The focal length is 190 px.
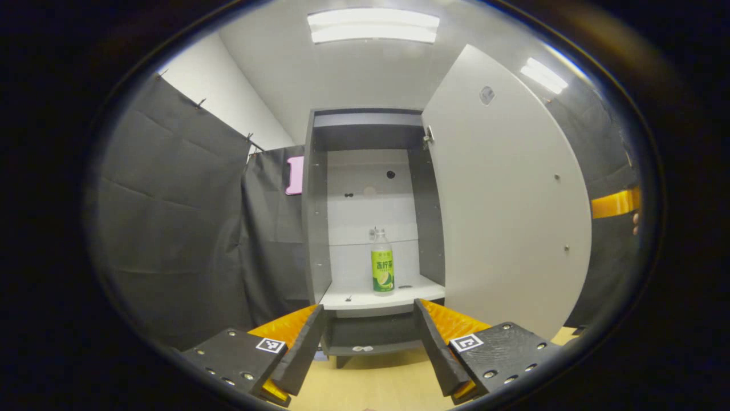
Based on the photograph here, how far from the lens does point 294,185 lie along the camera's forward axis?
118.3cm

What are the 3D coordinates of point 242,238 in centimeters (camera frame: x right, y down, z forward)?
(-78.0, 22.0, 96.7)

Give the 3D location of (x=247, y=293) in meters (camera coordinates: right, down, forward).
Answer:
(-0.738, 0.612, 0.853)

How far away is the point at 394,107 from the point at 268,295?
127.4cm

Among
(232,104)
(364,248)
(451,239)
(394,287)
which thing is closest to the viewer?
(451,239)

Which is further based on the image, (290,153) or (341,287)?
(290,153)

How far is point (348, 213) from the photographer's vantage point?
0.747m

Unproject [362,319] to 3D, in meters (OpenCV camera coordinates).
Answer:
(-0.008, 0.517, 0.614)

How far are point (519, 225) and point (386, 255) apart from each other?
0.361 meters

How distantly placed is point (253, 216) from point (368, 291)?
92.8cm

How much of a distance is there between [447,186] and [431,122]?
0.765ft

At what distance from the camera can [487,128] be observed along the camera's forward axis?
0.817 ft

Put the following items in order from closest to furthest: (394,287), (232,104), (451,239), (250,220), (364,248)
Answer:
(451,239) < (394,287) < (364,248) < (250,220) < (232,104)

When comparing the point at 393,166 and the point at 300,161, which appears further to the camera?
the point at 300,161

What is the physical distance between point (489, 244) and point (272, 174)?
4.377ft

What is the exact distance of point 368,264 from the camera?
2.320ft

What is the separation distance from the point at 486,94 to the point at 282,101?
2.650 m

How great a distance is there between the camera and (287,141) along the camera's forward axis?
9.029 ft

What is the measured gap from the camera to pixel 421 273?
0.682 metres

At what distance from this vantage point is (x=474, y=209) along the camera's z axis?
12.89 inches

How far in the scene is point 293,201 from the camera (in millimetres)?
1131

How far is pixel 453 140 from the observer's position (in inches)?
14.71

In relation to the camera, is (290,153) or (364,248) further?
(290,153)
